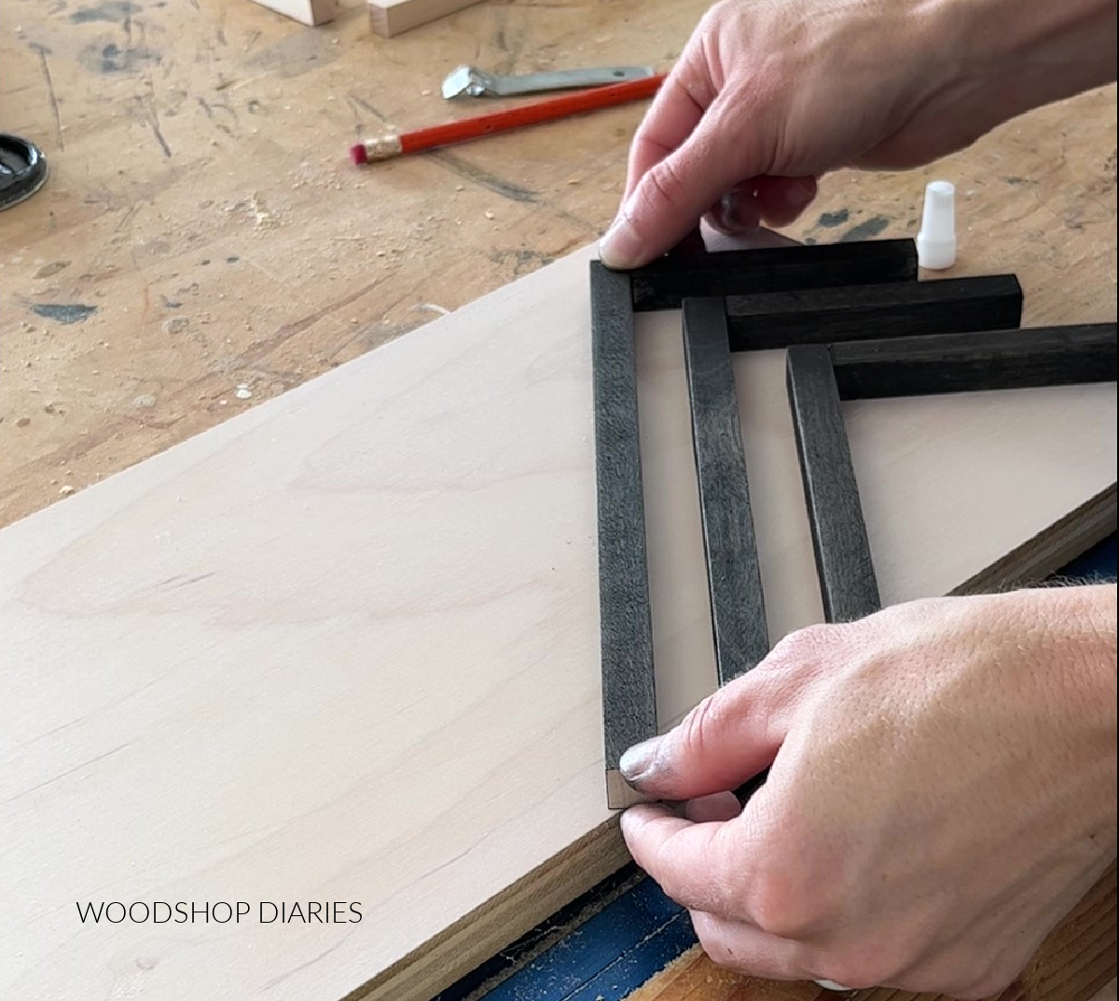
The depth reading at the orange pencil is 83.7 centimetres.
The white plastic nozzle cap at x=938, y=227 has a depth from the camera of 73.5 centimetres.
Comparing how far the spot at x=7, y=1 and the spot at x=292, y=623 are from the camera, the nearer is the spot at x=292, y=623.
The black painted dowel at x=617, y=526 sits 62.2 centimetres from the camera.
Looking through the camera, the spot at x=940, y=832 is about 48.1 centimetres away.
